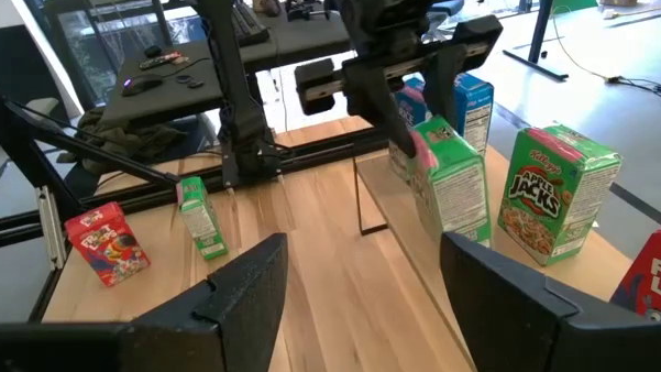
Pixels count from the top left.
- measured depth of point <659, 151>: 198.7 centimetres
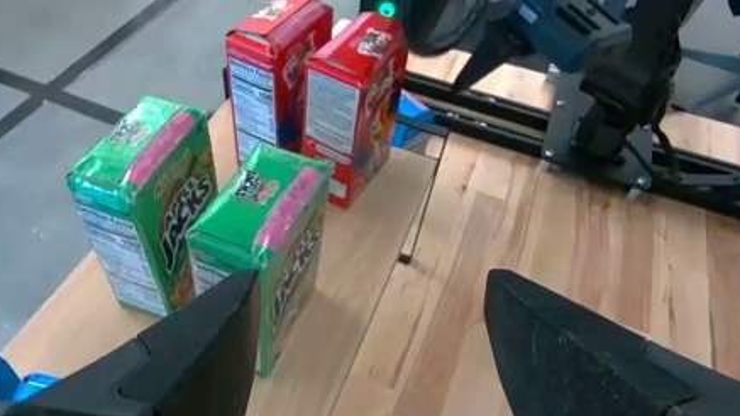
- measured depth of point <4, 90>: 194.1 centimetres
